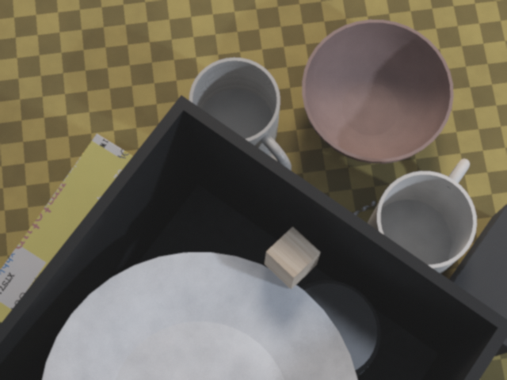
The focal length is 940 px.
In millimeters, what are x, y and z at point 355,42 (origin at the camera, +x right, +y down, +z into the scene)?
(101, -147, 932)

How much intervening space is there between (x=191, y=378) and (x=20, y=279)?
0.755 ft

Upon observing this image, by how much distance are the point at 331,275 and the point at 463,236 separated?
128 millimetres

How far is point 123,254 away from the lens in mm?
829

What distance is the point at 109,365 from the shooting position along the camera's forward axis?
71.2cm

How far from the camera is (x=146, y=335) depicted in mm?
729

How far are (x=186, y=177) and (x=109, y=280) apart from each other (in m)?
0.167

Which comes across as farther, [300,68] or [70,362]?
[300,68]

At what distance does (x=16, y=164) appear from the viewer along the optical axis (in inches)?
36.67

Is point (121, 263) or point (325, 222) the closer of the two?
point (325, 222)

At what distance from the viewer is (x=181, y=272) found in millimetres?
742

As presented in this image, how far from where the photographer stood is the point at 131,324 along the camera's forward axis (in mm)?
727

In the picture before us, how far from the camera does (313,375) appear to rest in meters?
0.723

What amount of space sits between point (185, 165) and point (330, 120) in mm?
178

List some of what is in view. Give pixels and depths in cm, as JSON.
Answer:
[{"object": "bowl", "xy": [377, 91], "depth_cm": 94.9}, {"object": "mug", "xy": [428, 216], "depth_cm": 91.6}]

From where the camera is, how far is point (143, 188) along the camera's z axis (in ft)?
2.473

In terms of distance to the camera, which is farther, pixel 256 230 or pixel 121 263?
pixel 256 230

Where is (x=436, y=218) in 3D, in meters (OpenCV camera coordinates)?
(0.179, 0.028, 0.915)
